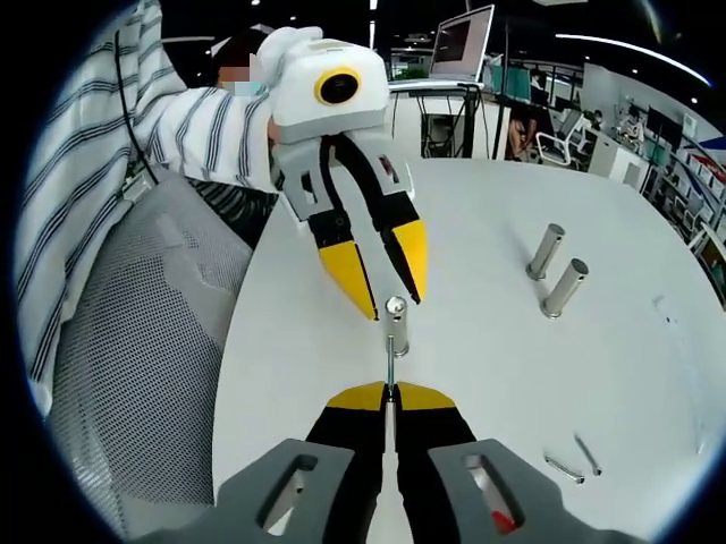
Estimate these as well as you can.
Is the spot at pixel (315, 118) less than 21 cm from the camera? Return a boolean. true
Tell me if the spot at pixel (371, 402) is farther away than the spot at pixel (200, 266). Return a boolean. false
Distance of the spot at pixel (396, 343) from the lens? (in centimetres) 17.1
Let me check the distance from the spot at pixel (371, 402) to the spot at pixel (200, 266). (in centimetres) 24.6
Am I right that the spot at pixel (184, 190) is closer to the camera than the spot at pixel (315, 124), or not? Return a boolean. false
